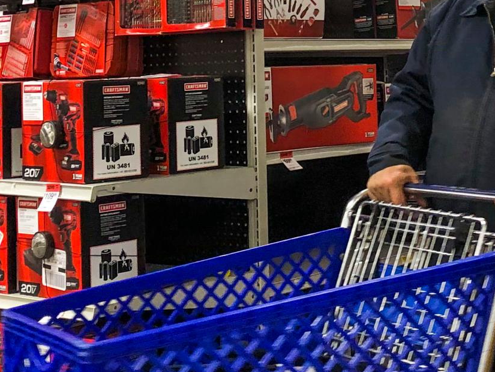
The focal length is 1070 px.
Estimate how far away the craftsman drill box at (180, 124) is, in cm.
334.8
